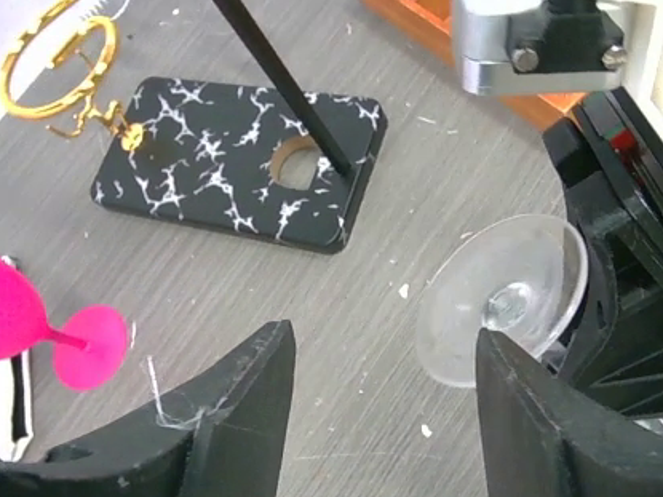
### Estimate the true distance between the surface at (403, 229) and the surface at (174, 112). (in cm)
25.7

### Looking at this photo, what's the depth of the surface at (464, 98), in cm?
52.6

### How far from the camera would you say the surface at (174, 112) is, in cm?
60.9

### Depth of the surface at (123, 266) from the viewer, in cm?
58.5

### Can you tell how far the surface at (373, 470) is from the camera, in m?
0.436

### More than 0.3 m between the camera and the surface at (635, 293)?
Nope.

